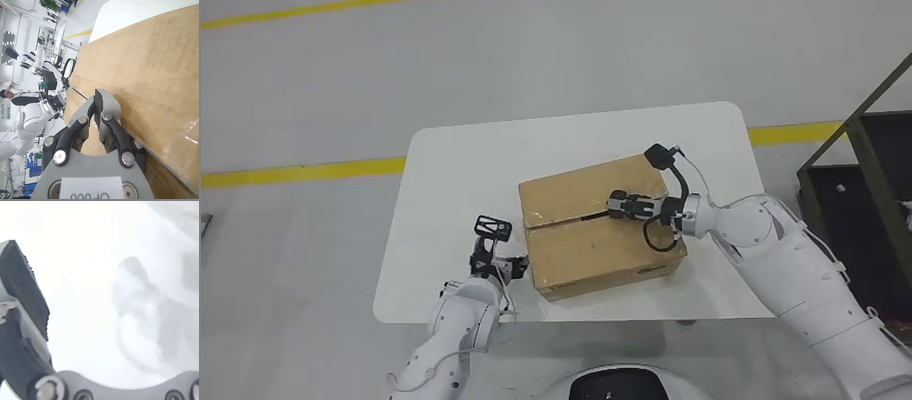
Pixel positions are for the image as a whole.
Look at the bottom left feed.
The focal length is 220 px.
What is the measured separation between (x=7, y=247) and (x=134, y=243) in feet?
0.421

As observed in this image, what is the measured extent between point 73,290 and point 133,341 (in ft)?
0.260

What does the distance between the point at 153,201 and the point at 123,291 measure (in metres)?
0.093

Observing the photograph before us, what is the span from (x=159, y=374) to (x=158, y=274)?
0.095m

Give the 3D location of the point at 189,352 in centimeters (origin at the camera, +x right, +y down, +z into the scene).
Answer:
(8.3, 4.9, 20.4)

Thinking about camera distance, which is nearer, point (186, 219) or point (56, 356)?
point (186, 219)

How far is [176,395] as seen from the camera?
2.57 inches

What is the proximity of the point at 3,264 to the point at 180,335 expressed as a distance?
6.46 inches

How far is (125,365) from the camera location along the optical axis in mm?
229

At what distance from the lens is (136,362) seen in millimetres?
224

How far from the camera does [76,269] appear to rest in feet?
0.757

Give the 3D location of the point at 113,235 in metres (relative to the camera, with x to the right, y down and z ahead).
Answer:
(0.013, -0.064, 0.210)

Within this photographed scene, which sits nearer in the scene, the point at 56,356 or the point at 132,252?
the point at 132,252

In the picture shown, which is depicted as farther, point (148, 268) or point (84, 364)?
point (84, 364)

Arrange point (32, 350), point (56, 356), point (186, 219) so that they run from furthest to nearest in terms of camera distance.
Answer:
1. point (56, 356)
2. point (186, 219)
3. point (32, 350)

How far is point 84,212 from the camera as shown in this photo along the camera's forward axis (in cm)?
21.7

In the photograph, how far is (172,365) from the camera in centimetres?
21.2

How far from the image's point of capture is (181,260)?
19.2 cm

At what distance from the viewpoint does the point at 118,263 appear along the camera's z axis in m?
0.214

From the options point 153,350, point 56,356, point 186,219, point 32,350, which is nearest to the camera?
point 32,350

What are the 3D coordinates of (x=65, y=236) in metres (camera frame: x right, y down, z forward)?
(-0.037, -0.067, 0.229)

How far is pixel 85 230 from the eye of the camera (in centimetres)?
22.0
